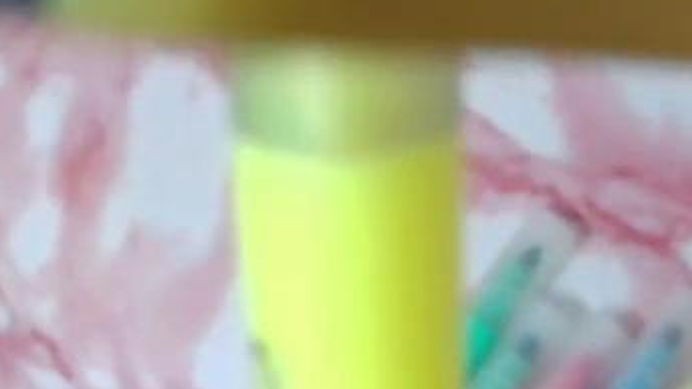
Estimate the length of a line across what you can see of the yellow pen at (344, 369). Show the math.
Real size ~ 1.5 cm
Edges: (253, 369), (460, 369)
Size in pixels = 460 - 253 = 207 px
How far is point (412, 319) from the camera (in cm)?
5.4
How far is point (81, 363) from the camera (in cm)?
27.0
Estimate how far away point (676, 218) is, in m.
0.227
